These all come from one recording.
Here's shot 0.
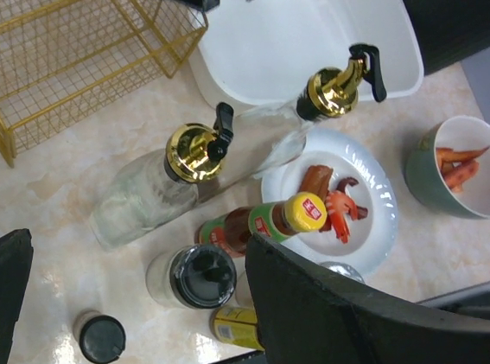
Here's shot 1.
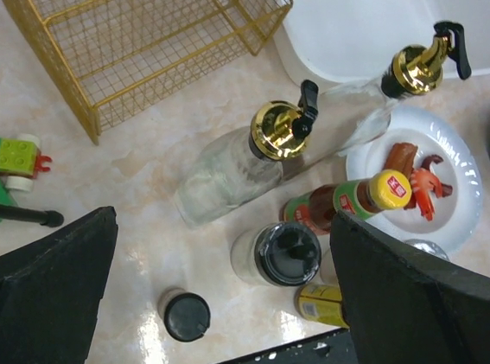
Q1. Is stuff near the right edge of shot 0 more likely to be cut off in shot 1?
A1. Yes.

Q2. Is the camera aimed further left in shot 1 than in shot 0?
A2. Yes.

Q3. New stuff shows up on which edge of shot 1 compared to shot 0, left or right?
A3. Left.

